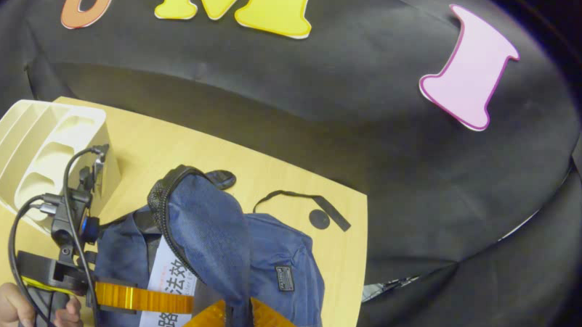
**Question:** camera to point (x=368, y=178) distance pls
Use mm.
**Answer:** Somewhere near 610 mm.

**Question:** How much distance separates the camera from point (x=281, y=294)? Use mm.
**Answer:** Close to 328 mm.

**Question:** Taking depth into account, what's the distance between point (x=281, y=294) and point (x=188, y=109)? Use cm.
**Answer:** My estimate is 53.7 cm.

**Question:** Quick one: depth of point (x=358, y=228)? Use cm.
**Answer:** 58.2 cm, roughly.

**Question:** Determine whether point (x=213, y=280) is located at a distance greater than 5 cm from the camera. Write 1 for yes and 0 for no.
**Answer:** 1

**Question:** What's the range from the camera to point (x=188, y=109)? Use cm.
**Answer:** 57.7 cm.

